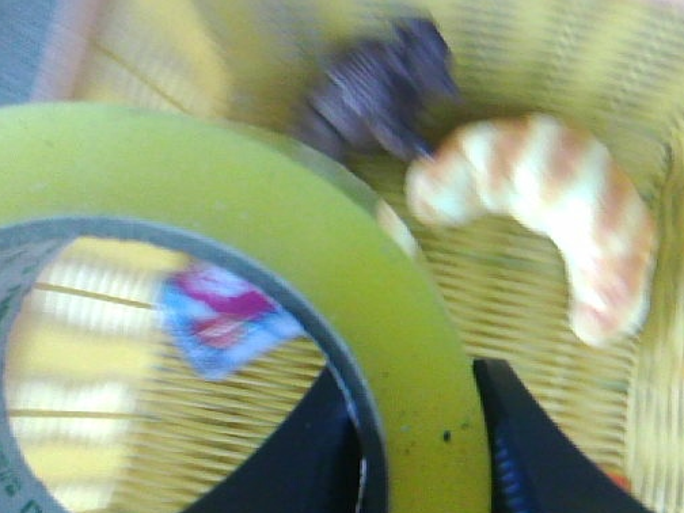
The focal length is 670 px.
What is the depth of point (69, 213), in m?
0.087
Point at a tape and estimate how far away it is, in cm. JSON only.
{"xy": [230, 197], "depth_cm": 8.8}
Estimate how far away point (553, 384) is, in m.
0.307
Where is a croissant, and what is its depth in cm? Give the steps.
Position in the image: (535, 170)
Endpoints: (450, 136), (649, 284)
Size in the image = sqrt((649 - 450)^2 + (284 - 136)^2) = 248 px
Actual size: about 10.8 cm
Depth = focal length * actual size / size in the image = 670 * 10.8 / 248 = 29.2 cm
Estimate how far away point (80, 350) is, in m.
0.270
